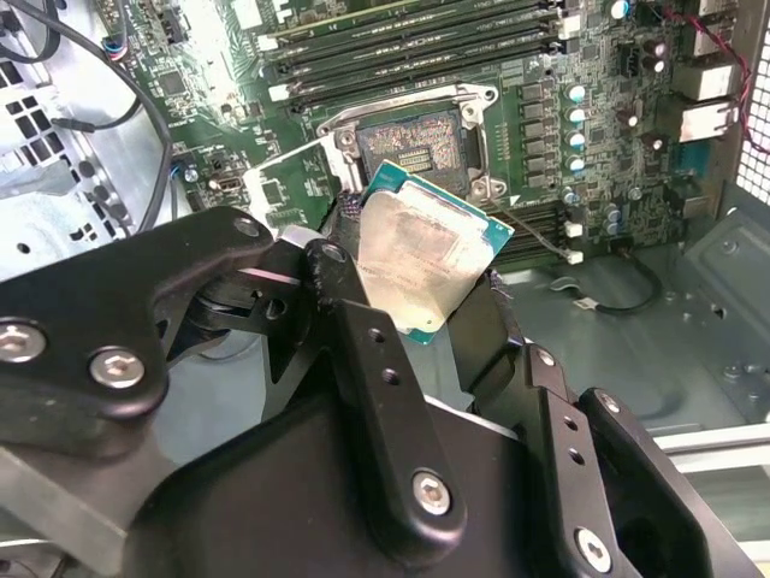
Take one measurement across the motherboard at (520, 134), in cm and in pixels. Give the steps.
Actual size ~ 29.7 cm
Opposite edges: (172, 134), (720, 134)
Size in the image = 720 - 172 = 548 px
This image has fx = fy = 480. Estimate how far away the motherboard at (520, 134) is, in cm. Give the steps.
Distance from the camera = focal length * actual size / size in the image = 480 * 29.7 / 548 = 26.0 cm
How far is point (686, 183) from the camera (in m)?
0.277
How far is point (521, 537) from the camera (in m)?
0.071
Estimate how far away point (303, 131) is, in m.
0.274
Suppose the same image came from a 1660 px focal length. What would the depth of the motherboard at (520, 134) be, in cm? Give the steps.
Distance from the camera = focal length * actual size / size in the image = 1660 * 29.7 / 548 = 90.0 cm
